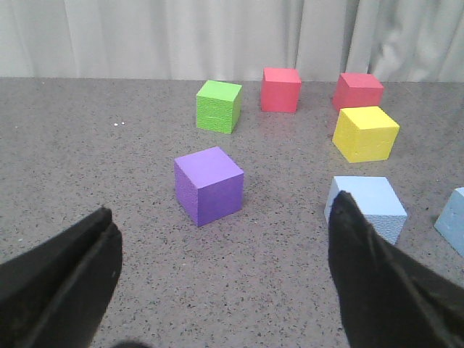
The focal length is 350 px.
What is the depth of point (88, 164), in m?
0.490
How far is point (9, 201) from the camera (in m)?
0.424
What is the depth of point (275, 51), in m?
0.722
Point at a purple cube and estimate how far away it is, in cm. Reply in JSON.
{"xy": [208, 177], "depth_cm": 38.7}
